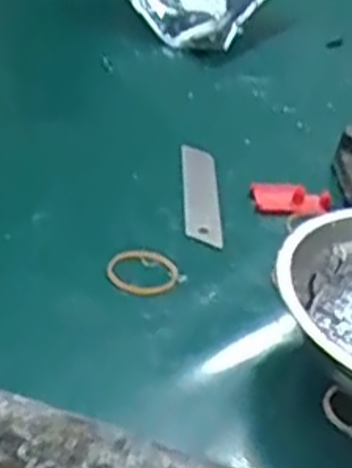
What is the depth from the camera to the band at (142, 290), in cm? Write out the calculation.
Edges: (105, 273), (179, 273)
True size across the view: about 3.4 cm
Apparent size = 179 - 105 = 74 px
Focal length: about 890 px
Distance = focal length * true size / apparent size = 890 * 3.4 / 74 = 40.9 cm
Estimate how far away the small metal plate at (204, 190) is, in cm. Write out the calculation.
Edges: (200, 149), (205, 244)
True size across the view: about 5.2 cm
Apparent size = sqrt((205 - 200)^2 + (244 - 149)^2) = 95 px
Distance = focal length * true size / apparent size = 890 * 5.2 / 95 = 48.7 cm
